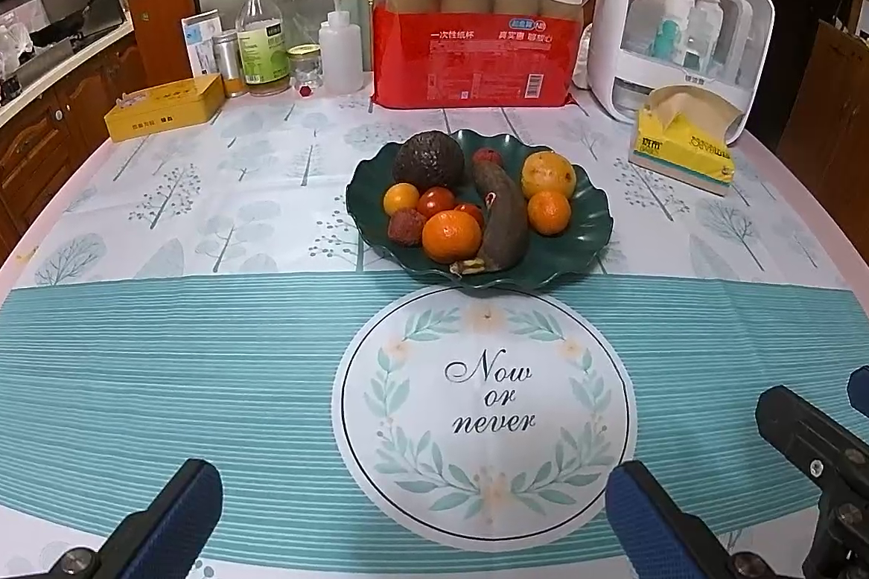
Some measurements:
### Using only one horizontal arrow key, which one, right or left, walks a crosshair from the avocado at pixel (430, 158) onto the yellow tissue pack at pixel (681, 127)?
right

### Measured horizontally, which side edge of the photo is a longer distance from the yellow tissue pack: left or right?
left

